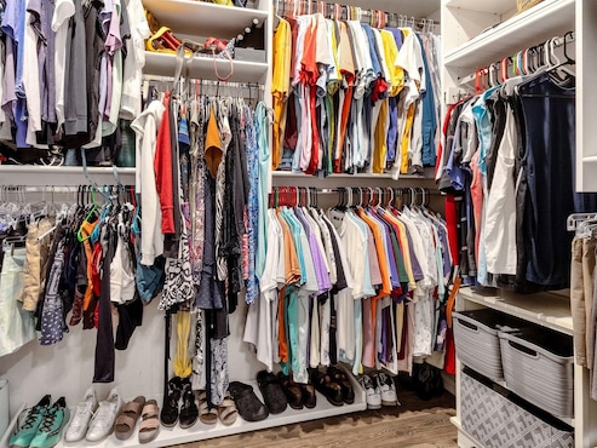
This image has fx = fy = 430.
The yellow garment at pixel (280, 87) — how long is it? -> 0.67 m
which one is more distant the metal hanging rod at pixel (348, 12) or the dark blue garment at pixel (550, 178) -> the metal hanging rod
Before I go further, how long is the dark blue garment at pixel (550, 178)? -> 0.75 m
Could a parallel gripper set to 0.6 m close around the plastic bin at pixel (540, 368)? Write 1 for yes and 0 for no. -> 1
Could you tell me how far apart the white sneaker at pixel (81, 418) and the dark blue garment at pixel (550, 178) really are? -> 2.11 m
Depth-wise, the white sneaker at pixel (81, 418) or the plastic bin at pixel (540, 368): which comes first? -> the plastic bin
Kindly provide the distance between the metal hanging rod at pixel (348, 12) and the plastic bin at pixel (540, 368). -> 1.71 m
